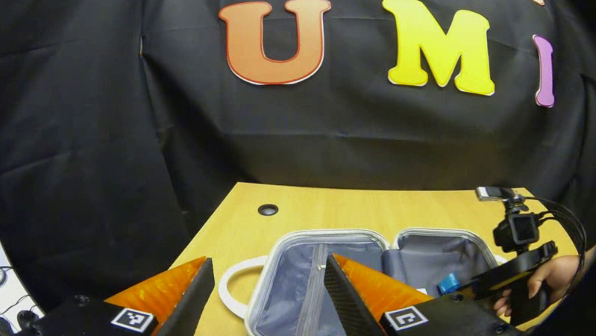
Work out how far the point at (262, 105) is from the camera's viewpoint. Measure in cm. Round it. 59cm
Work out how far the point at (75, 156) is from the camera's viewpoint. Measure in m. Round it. 0.37m
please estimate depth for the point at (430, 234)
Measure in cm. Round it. 40cm
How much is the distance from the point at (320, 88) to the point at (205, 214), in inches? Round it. 23in
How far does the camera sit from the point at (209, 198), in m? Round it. 0.73m
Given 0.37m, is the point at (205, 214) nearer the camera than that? No
